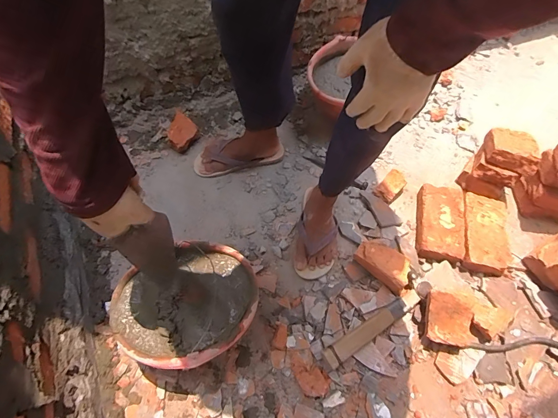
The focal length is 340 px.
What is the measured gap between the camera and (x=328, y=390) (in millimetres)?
679

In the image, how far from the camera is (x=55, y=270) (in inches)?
25.87

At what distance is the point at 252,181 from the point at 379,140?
0.39 m

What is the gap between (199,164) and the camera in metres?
0.92

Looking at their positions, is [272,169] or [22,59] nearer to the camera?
[22,59]

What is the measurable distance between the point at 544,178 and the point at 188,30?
3.173ft

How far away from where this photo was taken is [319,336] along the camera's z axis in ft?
2.39

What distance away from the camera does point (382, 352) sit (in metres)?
0.72

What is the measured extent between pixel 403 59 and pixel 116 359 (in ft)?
2.43

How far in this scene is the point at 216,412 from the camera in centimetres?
64.1

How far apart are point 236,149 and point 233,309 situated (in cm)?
46.9

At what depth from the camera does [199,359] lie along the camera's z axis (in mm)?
553

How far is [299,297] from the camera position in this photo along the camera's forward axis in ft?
2.53

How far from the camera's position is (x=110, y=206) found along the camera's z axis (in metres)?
0.38

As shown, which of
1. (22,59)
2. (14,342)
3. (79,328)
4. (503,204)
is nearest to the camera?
(22,59)

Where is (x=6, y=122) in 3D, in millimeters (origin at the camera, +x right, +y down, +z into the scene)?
(-555, -177, 670)

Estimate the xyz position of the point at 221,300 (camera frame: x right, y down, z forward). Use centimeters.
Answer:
(-10.7, 16.7, 61.3)

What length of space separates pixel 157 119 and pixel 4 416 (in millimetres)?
772

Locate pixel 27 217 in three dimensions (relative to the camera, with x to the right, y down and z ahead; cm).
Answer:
(-49.0, 1.6, 64.2)

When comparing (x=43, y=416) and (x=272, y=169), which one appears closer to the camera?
(x=43, y=416)

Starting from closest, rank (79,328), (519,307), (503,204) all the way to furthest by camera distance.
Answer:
1. (79,328)
2. (519,307)
3. (503,204)

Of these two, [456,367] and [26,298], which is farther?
[456,367]

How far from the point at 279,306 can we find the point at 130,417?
0.35 metres
